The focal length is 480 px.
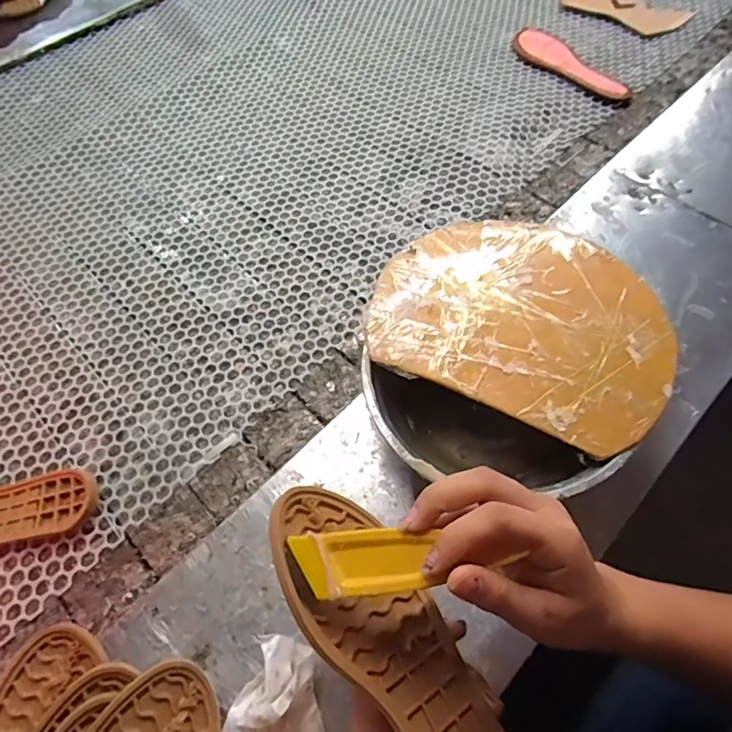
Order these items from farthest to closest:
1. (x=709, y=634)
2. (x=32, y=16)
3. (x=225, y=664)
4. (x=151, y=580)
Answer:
(x=32, y=16), (x=151, y=580), (x=225, y=664), (x=709, y=634)

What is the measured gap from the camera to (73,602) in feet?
1.326

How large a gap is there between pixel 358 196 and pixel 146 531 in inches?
17.89

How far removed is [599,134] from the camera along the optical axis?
25.80 inches

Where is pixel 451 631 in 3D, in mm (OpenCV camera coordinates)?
(52, 162, 296)

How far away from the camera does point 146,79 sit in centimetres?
76.7

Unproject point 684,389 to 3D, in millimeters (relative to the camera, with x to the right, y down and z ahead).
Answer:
(289, 21, 438)

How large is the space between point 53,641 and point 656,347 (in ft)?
1.638

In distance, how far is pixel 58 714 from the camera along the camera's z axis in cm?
31.5

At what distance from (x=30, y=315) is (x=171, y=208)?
8.28 inches

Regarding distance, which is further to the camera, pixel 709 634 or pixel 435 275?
pixel 435 275

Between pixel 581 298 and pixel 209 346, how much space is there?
37.0 cm

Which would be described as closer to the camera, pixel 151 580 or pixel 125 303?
pixel 151 580

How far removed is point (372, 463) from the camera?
1.383 ft

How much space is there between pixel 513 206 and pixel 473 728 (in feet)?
1.748

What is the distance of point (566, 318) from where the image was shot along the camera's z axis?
39.9 centimetres

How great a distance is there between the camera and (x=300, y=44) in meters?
0.808

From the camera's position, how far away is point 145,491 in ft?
1.454

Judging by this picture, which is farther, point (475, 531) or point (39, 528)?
point (39, 528)

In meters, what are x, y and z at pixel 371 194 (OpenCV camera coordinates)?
(0.007, -0.221, 0.623)

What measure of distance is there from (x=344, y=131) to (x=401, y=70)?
16.6 centimetres

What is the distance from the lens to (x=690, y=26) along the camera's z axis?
777 mm

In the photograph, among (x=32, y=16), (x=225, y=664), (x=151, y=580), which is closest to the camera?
(x=225, y=664)
